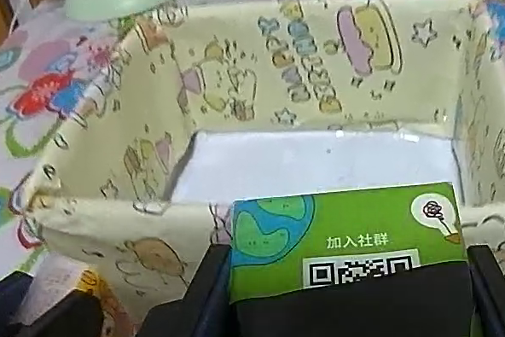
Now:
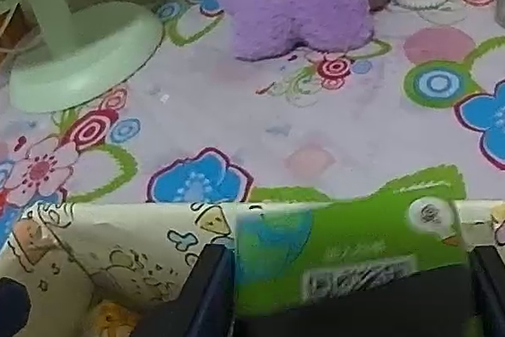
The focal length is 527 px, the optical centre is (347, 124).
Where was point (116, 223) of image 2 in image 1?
[220, 16]
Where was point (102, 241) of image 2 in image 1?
[203, 35]
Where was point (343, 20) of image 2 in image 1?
out of view
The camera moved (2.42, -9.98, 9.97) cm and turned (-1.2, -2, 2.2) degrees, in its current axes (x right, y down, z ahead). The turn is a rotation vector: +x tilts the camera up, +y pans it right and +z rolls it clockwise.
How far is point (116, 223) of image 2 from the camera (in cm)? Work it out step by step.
Match in image 1: (220, 16)
Lens distortion: too large to triangulate
Depth by eye ≈ 18.2 cm
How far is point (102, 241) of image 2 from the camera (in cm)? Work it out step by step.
Match in image 1: (203, 35)
Lens distortion: too large to triangulate
Depth by eye ≈ 19.0 cm
